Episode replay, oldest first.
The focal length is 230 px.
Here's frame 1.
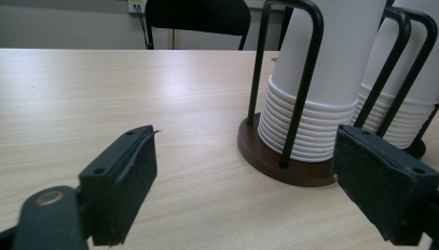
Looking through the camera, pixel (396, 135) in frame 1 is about 218 mm away.
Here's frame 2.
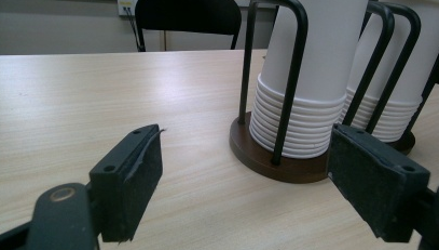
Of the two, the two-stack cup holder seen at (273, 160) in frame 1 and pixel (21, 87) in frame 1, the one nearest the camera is the two-stack cup holder seen at (273, 160) in frame 1.
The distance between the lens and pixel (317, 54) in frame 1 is 145 mm.
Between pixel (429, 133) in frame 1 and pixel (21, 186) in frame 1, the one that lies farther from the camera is pixel (429, 133) in frame 1.
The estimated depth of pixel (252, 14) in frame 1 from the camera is 1577 mm.
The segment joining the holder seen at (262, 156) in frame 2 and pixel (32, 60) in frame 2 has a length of 418 mm.
